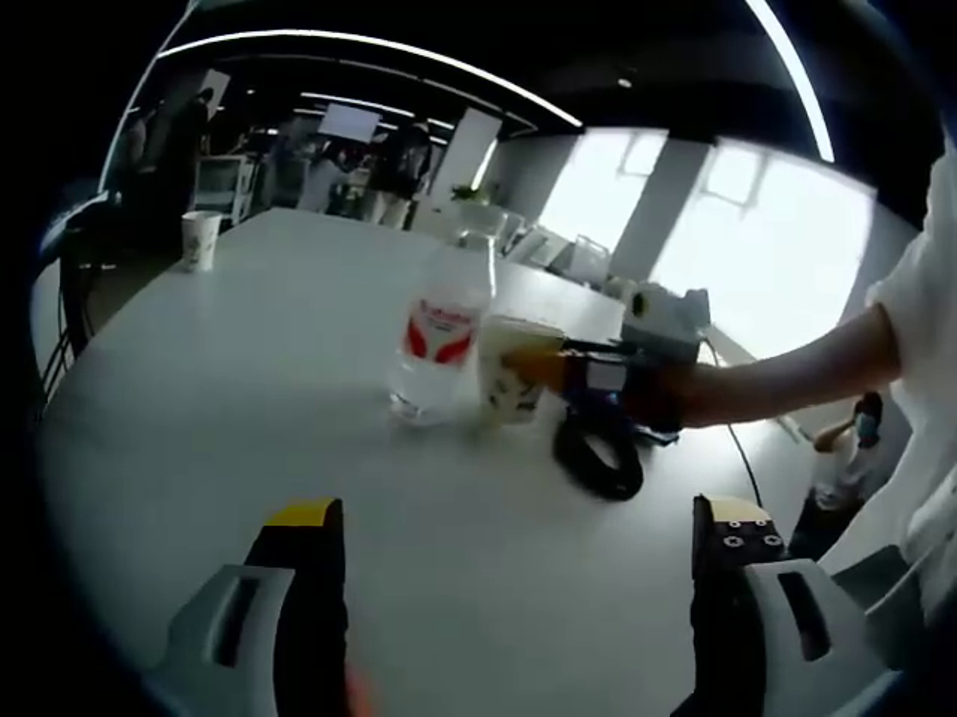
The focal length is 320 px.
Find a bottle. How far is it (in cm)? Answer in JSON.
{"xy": [456, 295], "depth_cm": 20.2}
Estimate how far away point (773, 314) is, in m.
1.697
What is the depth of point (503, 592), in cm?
15.6
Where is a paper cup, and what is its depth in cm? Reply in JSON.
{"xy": [510, 399], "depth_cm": 27.1}
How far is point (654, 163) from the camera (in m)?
2.563
